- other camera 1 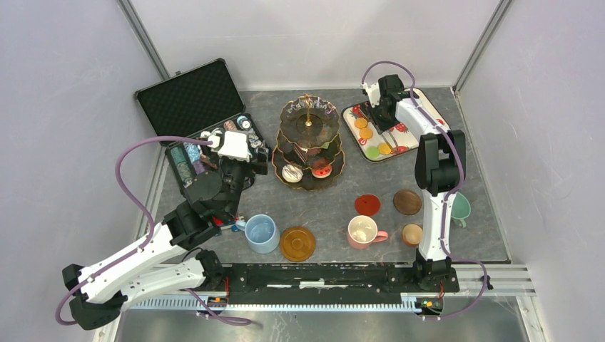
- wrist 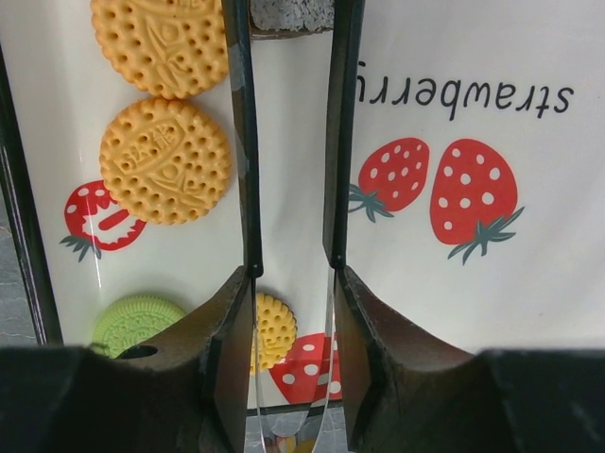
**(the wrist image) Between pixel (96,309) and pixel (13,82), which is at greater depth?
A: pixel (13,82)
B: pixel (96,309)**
B

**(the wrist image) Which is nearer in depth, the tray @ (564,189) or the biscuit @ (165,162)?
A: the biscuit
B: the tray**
A

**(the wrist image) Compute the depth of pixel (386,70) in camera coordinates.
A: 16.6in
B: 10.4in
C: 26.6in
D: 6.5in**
D

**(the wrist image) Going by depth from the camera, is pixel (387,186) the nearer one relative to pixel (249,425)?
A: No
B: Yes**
B

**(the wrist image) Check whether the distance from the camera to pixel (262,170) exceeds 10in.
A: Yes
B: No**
B

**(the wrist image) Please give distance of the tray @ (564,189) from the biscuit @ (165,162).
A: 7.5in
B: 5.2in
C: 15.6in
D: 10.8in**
A

